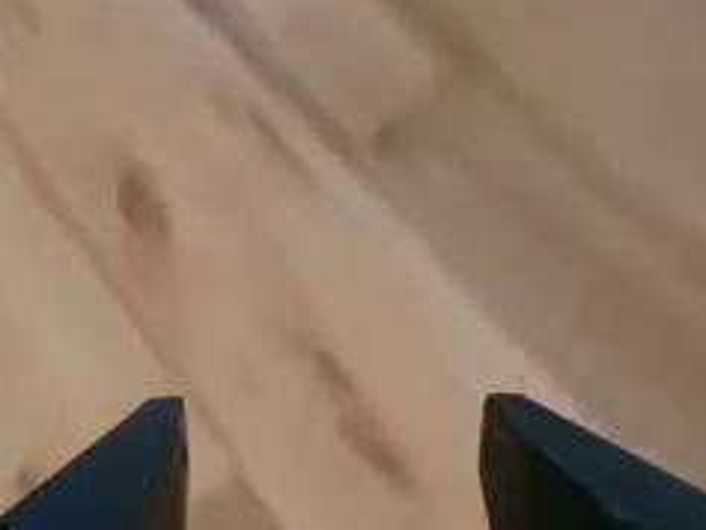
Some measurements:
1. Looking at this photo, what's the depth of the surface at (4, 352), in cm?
Roughly 37.7 centimeters.
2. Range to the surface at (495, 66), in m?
The depth is 0.299 meters.
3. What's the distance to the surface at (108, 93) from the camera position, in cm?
Looks like 37.9 centimeters.
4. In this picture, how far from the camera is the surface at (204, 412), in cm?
I'd say 32.5 centimeters.
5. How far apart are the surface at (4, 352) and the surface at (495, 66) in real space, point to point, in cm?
The distance is about 22.1 centimeters.
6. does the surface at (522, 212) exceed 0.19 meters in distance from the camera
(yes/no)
Yes
